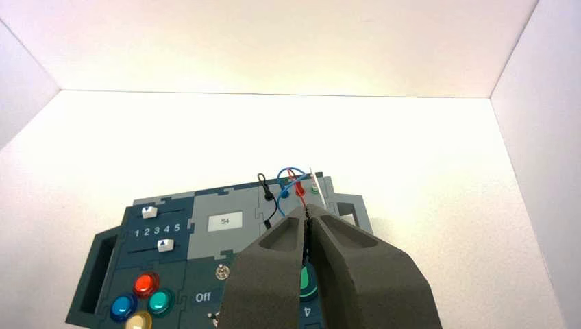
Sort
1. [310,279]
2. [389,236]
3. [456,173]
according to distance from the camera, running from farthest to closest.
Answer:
[456,173] → [389,236] → [310,279]

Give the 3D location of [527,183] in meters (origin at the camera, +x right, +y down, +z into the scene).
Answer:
(0.372, 0.028, 0.449)

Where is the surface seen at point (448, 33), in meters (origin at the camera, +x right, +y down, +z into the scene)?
(0.283, -0.234, 0.512)

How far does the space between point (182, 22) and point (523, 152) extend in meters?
0.667

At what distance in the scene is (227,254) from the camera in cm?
37.5

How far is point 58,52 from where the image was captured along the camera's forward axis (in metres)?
0.725

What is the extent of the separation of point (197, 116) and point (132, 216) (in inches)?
12.58

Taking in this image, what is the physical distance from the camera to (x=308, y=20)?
1.778 ft

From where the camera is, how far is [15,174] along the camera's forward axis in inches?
25.54

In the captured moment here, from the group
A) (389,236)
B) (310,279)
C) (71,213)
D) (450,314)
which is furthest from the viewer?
(71,213)

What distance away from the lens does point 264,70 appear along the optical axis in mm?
648

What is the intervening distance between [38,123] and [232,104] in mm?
530

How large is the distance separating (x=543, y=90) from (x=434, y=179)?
0.197 meters

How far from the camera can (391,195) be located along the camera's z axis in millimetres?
492

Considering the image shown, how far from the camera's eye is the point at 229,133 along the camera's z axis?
2.083 feet

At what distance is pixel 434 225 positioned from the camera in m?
0.451

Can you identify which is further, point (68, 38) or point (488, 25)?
point (68, 38)

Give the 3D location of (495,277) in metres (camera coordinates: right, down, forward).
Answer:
(0.283, 0.154, 0.395)

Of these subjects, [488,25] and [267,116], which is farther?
[267,116]

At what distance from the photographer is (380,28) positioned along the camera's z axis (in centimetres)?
52.7

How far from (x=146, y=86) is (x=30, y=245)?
17.00 inches

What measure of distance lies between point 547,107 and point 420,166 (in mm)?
192
